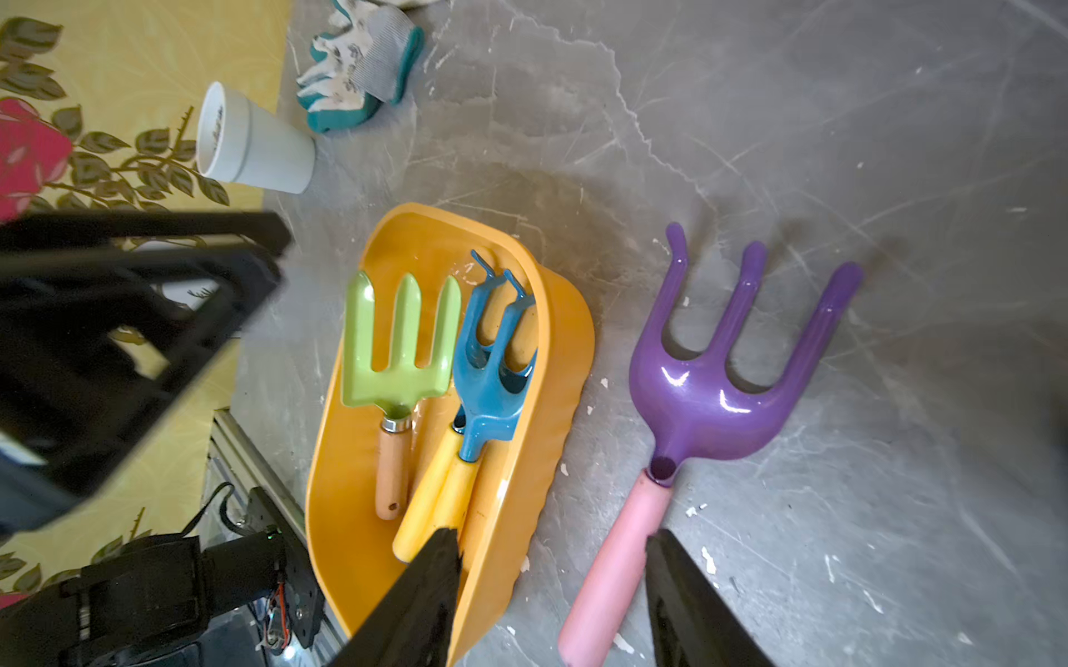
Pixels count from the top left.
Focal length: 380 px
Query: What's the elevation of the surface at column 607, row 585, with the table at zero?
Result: 2.0 cm
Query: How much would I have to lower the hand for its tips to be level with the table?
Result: 11.5 cm
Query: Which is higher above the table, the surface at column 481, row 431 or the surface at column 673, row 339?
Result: the surface at column 481, row 431
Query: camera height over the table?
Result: 19.6 cm
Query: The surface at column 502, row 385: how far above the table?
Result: 2.1 cm
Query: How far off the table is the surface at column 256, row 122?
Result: 6.4 cm
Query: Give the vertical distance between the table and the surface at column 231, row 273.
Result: 15.6 cm
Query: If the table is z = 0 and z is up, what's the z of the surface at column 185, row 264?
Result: 16.7 cm
